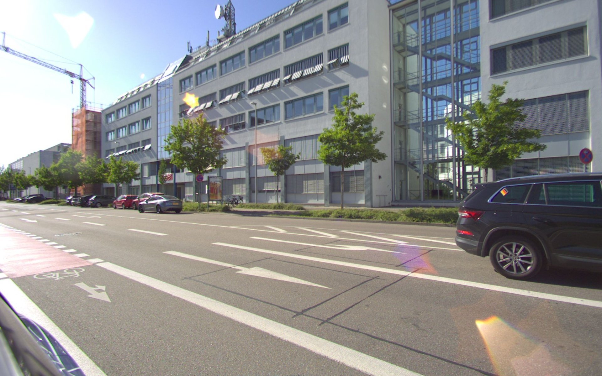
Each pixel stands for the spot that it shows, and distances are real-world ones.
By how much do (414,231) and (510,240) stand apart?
7.10m

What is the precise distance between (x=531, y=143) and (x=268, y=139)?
22799mm

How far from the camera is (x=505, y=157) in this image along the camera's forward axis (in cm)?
1610

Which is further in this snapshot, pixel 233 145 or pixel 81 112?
pixel 81 112

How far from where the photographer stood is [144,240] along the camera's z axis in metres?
9.99

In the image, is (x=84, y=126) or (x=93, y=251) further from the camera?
(x=84, y=126)

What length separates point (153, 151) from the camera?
162 feet

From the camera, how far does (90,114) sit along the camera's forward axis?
2682 inches

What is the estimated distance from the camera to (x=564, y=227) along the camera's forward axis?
15.0 ft

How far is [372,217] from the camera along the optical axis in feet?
54.7

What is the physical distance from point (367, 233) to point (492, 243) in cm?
569

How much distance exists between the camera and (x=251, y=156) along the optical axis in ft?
113

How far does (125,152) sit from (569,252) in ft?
206

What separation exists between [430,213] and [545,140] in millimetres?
7867

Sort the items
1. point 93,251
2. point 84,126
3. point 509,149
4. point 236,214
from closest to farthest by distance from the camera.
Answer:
1. point 93,251
2. point 509,149
3. point 236,214
4. point 84,126

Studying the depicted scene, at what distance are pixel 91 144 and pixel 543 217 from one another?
264 ft

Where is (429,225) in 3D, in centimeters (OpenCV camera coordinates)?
(614, 171, 1441)

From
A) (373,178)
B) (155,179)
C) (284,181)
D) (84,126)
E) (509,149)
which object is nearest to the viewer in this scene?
(509,149)

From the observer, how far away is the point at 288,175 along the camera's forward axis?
31.1 m

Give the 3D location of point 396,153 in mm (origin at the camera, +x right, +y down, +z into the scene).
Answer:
(9418, -3085, 29499)

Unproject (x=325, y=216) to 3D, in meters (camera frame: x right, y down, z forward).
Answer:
(1.71, 1.70, 18.38)

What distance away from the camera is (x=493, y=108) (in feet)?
52.7

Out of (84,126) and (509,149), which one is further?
(84,126)
